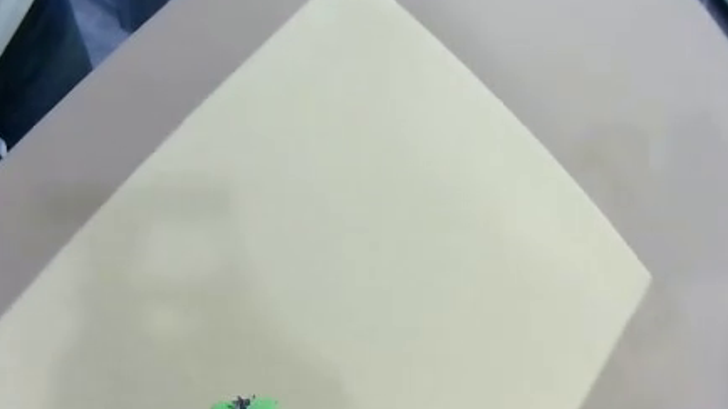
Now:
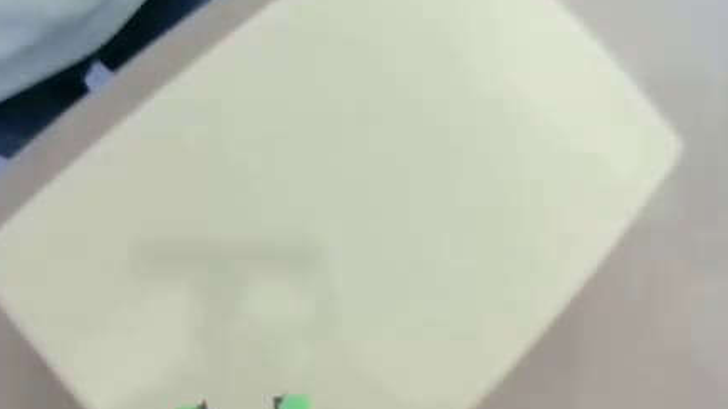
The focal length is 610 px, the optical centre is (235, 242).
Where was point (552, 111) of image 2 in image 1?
[510, 271]
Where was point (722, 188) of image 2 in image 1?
[668, 249]
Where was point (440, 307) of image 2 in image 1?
out of view
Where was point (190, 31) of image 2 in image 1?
[44, 143]
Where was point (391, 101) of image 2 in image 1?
[310, 299]
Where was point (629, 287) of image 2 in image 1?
hidden
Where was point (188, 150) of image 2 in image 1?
[51, 401]
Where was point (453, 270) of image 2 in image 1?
out of view
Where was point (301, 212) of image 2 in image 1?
out of view
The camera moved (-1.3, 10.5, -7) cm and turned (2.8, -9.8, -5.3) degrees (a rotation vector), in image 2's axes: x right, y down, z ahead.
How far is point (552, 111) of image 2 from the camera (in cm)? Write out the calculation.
In image 1: (510, 271)
Lens distortion: too large to triangulate
Depth by eye ≈ 28.6 cm
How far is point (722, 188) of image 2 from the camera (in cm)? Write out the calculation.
In image 1: (668, 249)
Lens distortion: too large to triangulate
Depth by eye ≈ 40.6 cm
